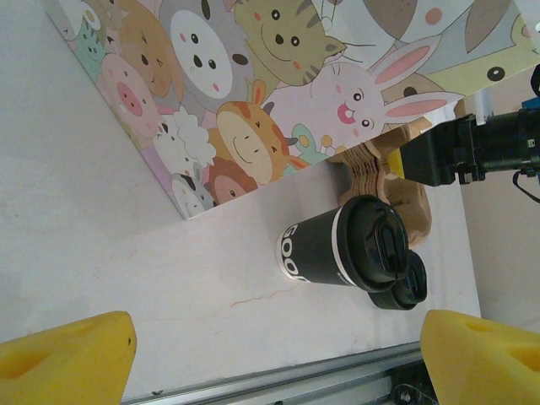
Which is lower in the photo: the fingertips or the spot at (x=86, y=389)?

The spot at (x=86, y=389) is lower in the photo.

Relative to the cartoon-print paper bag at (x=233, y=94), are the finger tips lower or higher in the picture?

The finger tips are lower in the picture.

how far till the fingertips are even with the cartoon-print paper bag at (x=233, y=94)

That'd be 5.1 in.

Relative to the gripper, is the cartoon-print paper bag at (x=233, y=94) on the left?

yes

